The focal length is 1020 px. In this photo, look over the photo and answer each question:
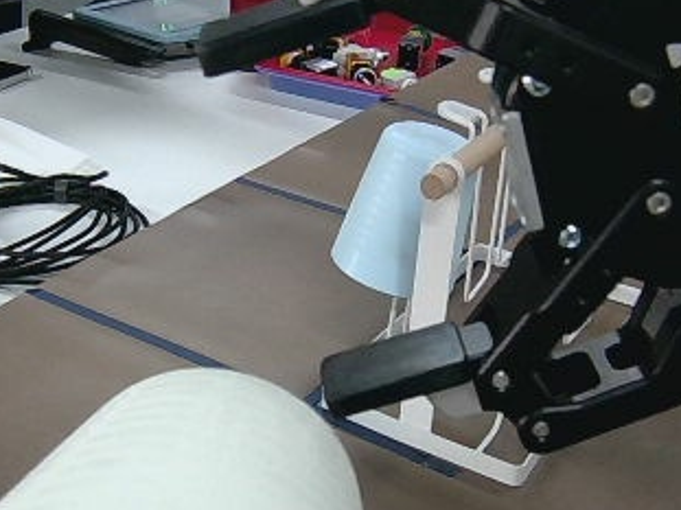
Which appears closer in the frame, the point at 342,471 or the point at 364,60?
the point at 342,471

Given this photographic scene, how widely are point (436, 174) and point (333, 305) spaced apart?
0.825 feet

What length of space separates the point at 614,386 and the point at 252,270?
0.534 m

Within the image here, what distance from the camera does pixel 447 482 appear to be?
559 millimetres

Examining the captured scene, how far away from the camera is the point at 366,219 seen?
578 mm

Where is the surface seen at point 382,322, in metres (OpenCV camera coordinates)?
(0.029, 0.047, 0.704)

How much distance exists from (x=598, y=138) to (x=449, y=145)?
348 millimetres

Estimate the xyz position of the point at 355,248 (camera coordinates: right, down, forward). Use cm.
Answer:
(0.9, -0.4, 58.5)

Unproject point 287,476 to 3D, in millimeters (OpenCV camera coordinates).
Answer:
(-8, 35, 157)

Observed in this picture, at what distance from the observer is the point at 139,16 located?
1.466m

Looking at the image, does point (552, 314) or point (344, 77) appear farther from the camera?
point (344, 77)

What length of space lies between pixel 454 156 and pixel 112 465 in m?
0.381

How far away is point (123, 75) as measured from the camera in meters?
1.354

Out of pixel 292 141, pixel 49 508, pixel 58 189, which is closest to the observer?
pixel 49 508

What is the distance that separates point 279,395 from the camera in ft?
0.630

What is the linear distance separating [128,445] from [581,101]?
0.121m

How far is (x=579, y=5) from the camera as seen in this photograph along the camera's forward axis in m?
0.218

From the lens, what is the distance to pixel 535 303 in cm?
24.4

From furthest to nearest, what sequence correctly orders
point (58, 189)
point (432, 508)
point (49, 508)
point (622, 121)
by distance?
point (58, 189) → point (432, 508) → point (622, 121) → point (49, 508)

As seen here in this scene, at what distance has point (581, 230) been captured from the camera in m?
0.230

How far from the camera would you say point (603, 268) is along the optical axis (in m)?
0.233

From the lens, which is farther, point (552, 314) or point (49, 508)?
point (552, 314)

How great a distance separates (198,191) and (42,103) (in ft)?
1.036
